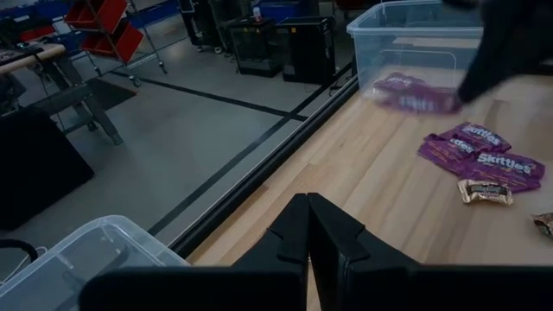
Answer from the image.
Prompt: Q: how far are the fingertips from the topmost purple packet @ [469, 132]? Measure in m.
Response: 0.431 meters

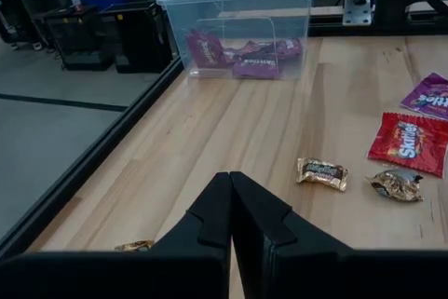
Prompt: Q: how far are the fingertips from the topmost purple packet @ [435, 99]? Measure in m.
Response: 0.415 meters

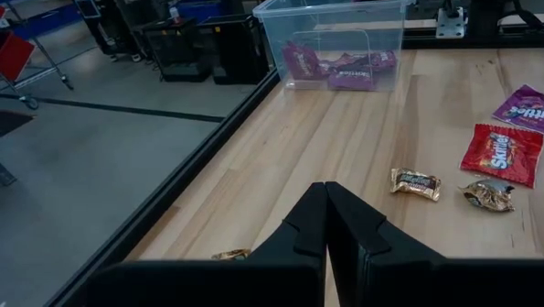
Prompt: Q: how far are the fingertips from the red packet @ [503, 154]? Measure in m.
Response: 0.315 meters

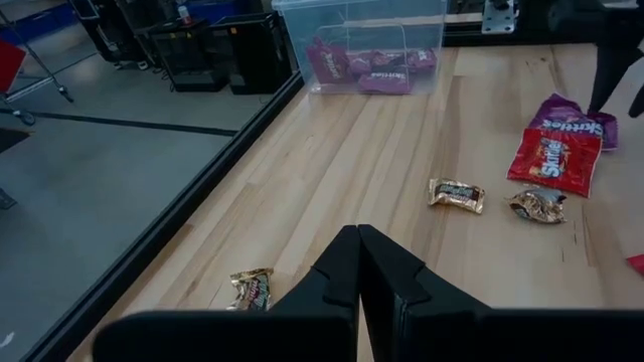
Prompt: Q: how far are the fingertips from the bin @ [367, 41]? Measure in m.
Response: 0.418 meters

